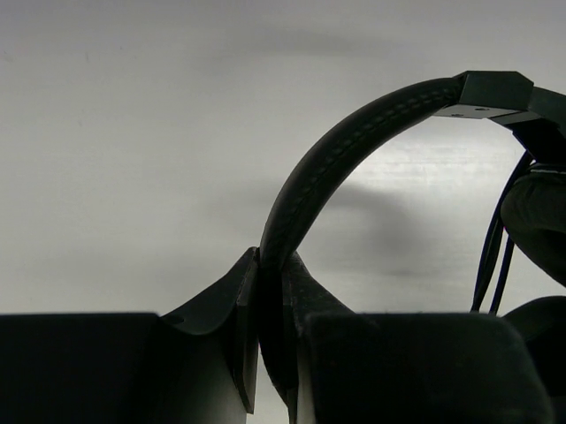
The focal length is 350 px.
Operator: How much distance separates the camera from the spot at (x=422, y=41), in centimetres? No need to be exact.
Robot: 28cm
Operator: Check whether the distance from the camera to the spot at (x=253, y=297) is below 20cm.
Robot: yes
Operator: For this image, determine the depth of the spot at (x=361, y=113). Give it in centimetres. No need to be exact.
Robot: 11cm
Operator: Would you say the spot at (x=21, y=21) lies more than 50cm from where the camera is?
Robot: no
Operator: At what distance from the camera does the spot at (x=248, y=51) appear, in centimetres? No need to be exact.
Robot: 29cm
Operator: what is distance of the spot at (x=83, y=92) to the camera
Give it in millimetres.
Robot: 296mm
